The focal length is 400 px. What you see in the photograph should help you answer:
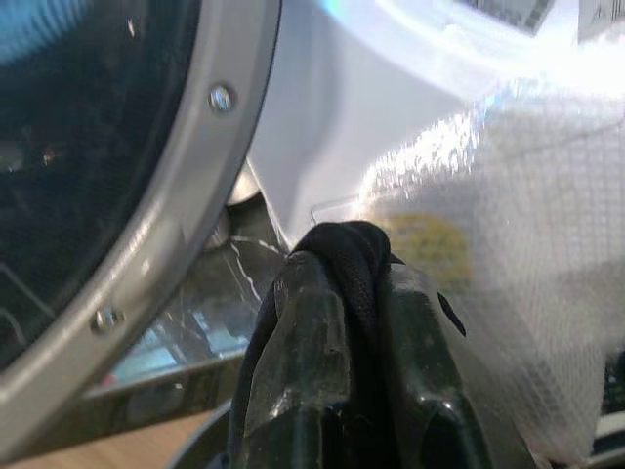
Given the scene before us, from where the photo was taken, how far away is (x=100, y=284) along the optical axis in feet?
0.402

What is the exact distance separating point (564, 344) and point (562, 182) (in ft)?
0.389

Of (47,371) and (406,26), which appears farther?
(406,26)

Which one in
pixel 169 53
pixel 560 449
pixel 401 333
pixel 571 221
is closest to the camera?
pixel 401 333

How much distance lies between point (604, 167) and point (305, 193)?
15.6 centimetres

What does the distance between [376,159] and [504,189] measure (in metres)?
0.069

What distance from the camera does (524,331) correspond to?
248 mm

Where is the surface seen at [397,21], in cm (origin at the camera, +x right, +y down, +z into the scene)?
(3.7, -9.9, 17.9)

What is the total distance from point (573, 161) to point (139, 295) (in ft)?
0.689

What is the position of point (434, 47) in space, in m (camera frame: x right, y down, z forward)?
(0.055, -0.089, 0.183)

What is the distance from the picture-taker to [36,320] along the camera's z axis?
0.389ft

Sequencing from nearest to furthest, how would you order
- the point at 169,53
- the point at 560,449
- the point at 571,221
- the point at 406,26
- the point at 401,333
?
the point at 401,333, the point at 169,53, the point at 406,26, the point at 571,221, the point at 560,449

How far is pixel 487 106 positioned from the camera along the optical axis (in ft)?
0.620

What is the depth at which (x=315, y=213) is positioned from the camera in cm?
22.8

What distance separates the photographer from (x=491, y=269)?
0.224 meters

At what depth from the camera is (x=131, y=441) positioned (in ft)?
1.628

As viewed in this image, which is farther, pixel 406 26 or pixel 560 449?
pixel 560 449

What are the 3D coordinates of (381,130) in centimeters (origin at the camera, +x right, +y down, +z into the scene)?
(3.3, -5.4, 19.8)

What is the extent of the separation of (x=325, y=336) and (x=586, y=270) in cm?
23.4

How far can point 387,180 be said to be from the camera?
0.210 m

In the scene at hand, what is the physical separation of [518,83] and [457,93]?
0.098 feet

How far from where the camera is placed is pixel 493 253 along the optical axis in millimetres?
216

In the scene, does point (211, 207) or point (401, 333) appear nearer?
point (401, 333)
